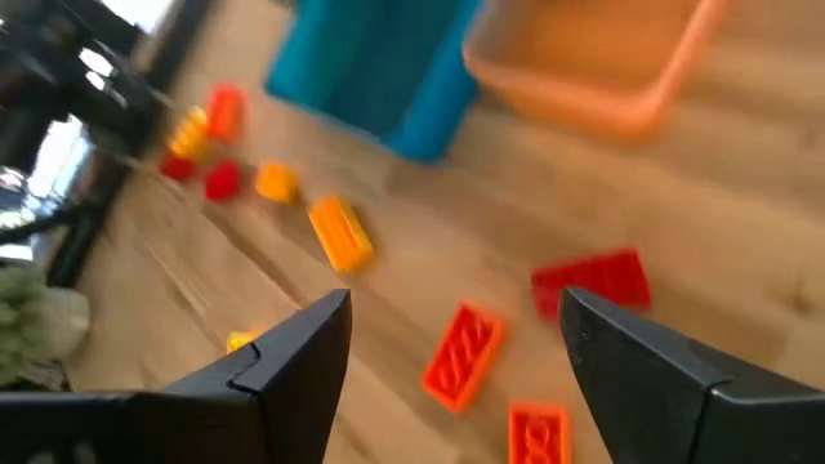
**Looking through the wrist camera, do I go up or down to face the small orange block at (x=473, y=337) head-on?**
Down

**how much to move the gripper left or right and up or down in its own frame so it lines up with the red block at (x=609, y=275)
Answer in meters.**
Right by 0.100 m, down by 0.053 m

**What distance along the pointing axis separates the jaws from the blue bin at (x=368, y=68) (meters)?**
0.352 m

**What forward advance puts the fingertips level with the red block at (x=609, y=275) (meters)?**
0.125 m

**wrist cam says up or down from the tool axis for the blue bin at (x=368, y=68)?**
Up

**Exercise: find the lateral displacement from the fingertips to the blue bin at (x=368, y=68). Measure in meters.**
Left by 0.063 m

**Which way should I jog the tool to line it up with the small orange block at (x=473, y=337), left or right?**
Right

